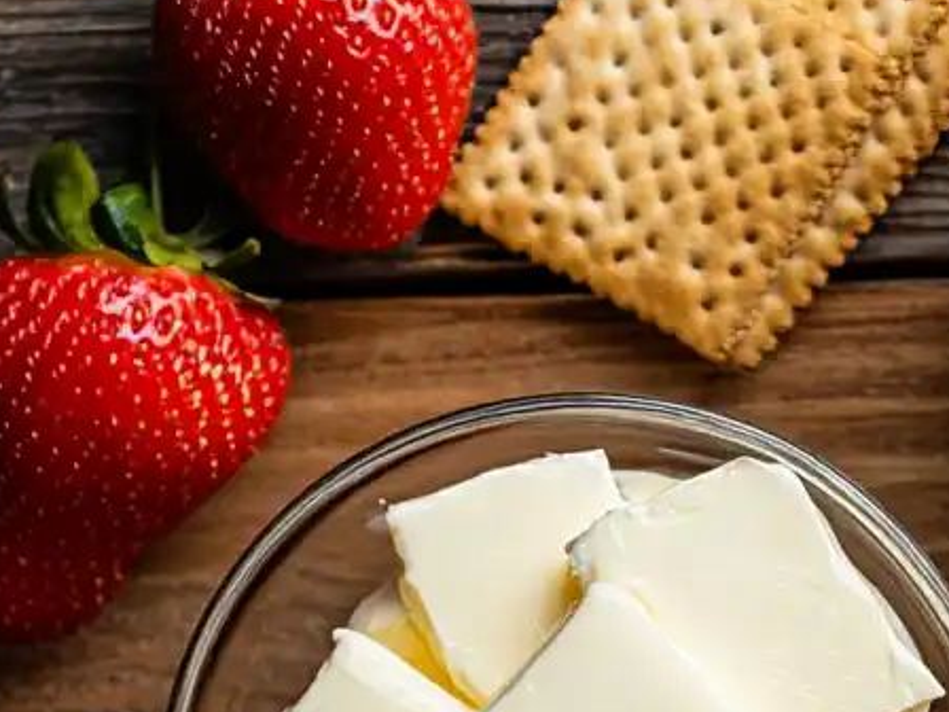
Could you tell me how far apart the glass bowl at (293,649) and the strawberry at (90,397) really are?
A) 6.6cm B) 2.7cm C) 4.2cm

C) 4.2cm

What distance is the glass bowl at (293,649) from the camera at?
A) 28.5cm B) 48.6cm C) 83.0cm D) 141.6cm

B) 48.6cm

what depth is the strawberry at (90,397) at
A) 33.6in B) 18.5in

B) 18.5in

